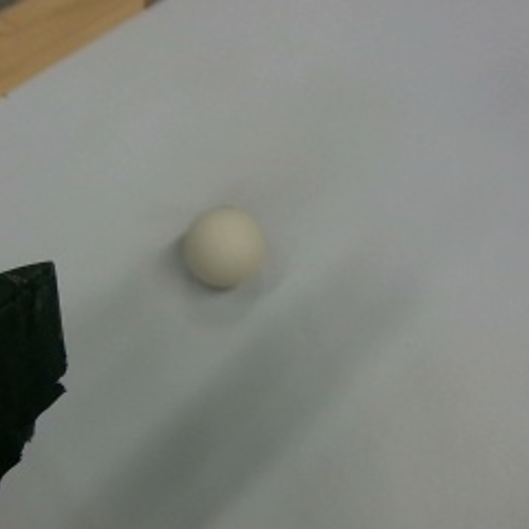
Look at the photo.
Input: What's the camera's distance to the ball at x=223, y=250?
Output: 224 millimeters
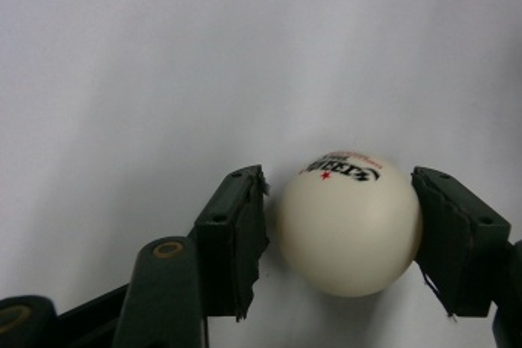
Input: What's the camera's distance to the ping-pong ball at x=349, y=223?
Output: 68 millimeters
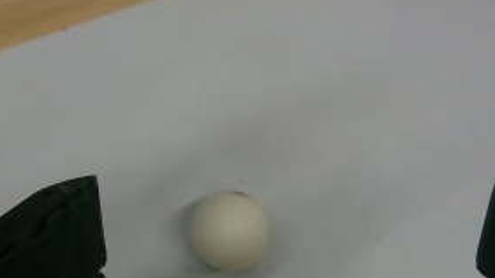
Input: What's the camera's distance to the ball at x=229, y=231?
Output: 180 millimeters
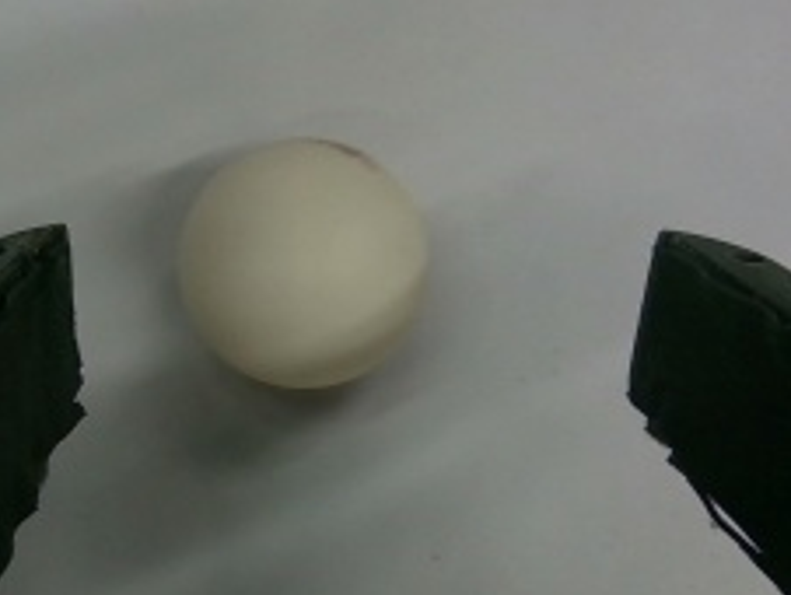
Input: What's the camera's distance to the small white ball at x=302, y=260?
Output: 106 millimeters
